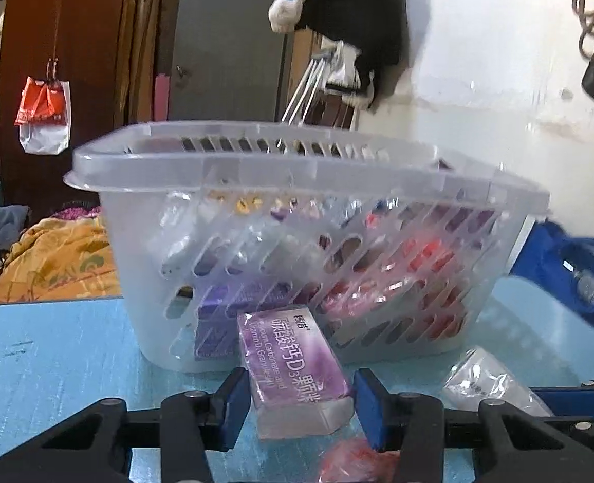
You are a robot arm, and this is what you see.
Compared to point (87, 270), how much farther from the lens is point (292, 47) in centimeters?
My estimate is 171.4 centimetres.
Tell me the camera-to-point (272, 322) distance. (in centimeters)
Roughly 17.6 centimetres.
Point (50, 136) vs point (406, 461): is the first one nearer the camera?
no
